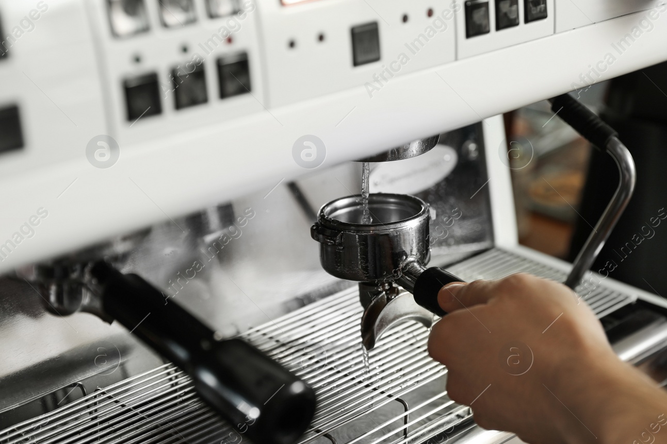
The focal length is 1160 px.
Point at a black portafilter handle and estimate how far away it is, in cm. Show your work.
Pixel: (212, 362)
Endpoints: (92, 270), (305, 431)
Size in the image = √((305 − 92)² + (431 − 270)²) = 267 px
Actual size ≈ 12.4 cm
Depth = focal length × actual size / size in the image = 1160 × 12.4 / 267 = 53.9 cm
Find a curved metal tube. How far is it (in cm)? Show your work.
Pixel: (607, 215)
Endpoints: (574, 289), (629, 152)
Size in the image = √((629 − 574)² + (289 − 152)²) = 148 px
Actual size ≈ 10.2 cm
Depth = focal length × actual size / size in the image = 1160 × 10.2 / 148 = 79.9 cm
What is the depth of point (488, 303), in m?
0.670
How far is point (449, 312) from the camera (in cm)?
66.9
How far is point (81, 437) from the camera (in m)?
0.702
